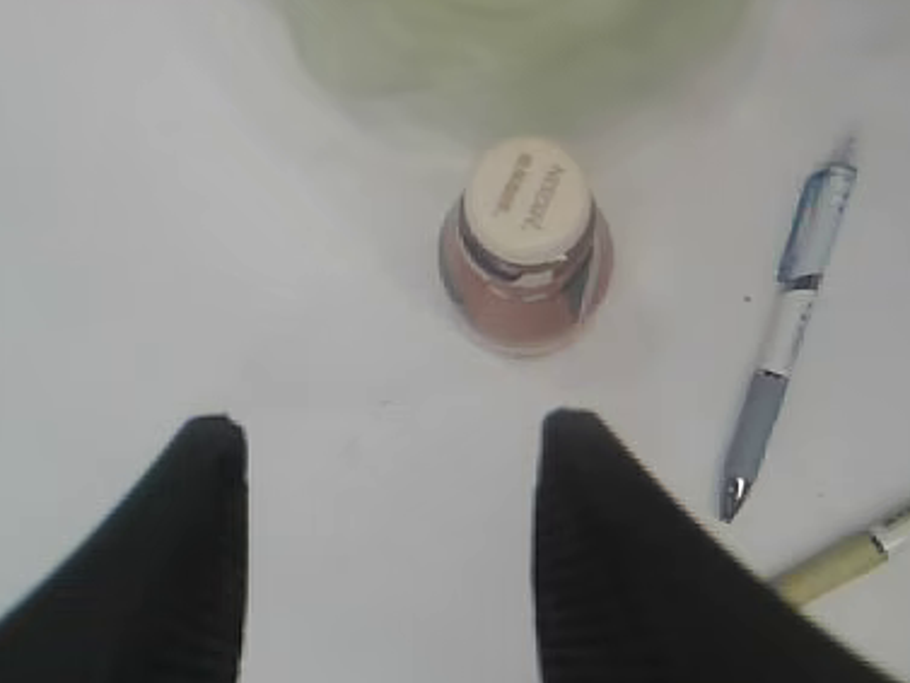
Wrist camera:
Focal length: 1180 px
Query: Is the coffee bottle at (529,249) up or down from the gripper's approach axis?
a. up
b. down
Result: b
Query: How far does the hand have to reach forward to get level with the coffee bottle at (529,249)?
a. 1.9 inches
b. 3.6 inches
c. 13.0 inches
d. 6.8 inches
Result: d
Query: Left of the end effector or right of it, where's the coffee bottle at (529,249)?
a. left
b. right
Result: b
